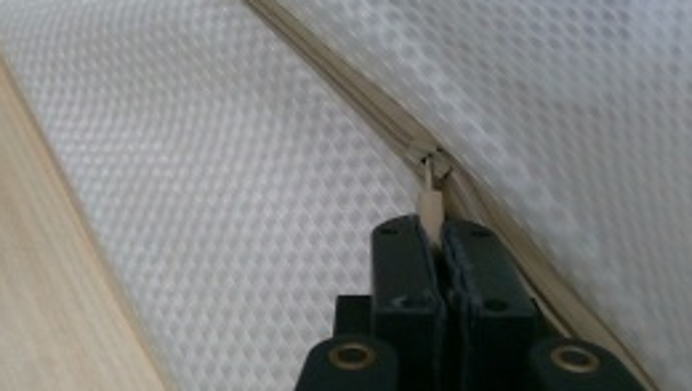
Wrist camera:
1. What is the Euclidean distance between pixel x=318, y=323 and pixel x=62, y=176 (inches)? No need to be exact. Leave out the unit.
4
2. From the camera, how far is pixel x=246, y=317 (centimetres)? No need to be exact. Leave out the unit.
13
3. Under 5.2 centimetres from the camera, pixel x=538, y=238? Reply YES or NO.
NO
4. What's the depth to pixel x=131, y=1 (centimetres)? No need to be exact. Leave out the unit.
18
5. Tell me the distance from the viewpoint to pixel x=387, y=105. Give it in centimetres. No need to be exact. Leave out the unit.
11
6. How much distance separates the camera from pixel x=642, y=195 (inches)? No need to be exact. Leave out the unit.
4
